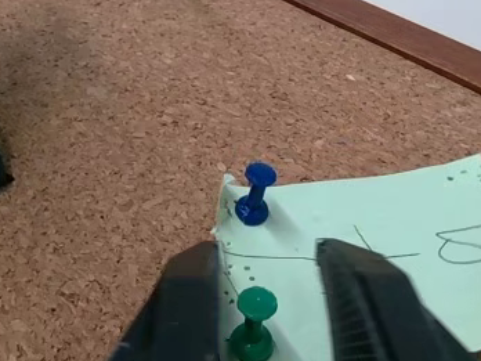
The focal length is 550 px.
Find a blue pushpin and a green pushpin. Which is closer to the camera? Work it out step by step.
Blue pushpin: pixel (252, 208), depth ~ 11.8 cm
Green pushpin: pixel (252, 343), depth ~ 9.6 cm
Depths: 9.6 < 11.8
Answer: green pushpin
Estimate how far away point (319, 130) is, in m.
0.143
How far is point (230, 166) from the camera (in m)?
0.133
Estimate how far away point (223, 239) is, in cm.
11.5
